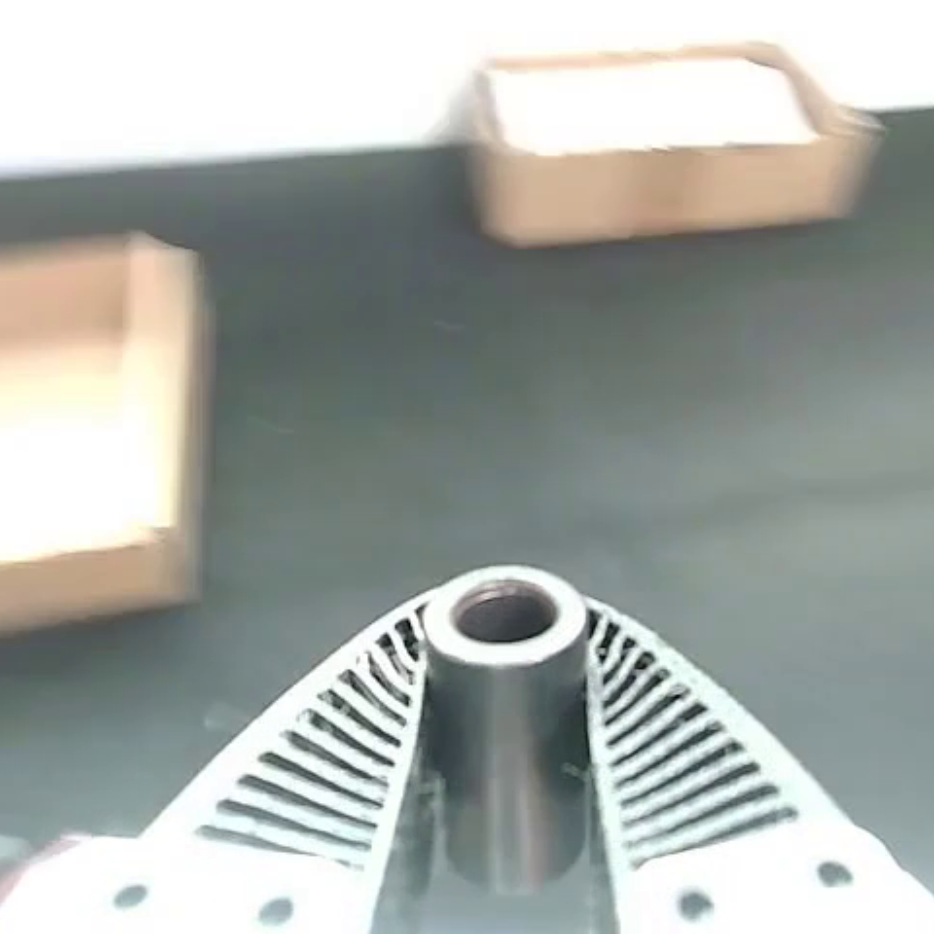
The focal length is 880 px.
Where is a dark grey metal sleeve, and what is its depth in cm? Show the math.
Pixel: (504, 781)
Opposite edges: (504, 567), (504, 892)
Size in the image = 892 - 567 = 325 px
Actual size ≈ 4.2 cm
Distance from the camera = focal length × actual size / size in the image = 880 × 4.2 / 325 = 11.4 cm
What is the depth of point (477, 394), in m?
0.410
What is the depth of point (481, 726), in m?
0.108
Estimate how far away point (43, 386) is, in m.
0.414
